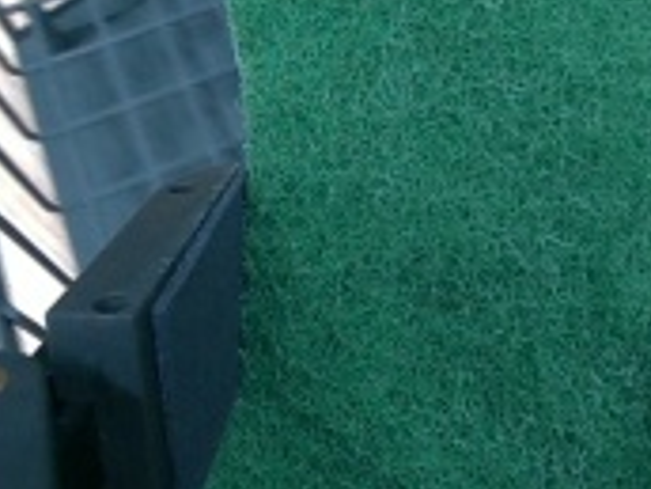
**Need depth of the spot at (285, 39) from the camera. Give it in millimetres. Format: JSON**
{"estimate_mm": 92}

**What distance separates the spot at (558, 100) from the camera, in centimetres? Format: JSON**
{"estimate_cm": 8.4}

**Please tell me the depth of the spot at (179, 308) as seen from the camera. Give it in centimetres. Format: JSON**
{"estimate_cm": 7.5}

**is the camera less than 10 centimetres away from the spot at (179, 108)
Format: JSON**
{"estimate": false}

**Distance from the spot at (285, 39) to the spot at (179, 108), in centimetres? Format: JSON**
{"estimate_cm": 21.0}

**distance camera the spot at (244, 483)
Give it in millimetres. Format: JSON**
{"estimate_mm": 92}

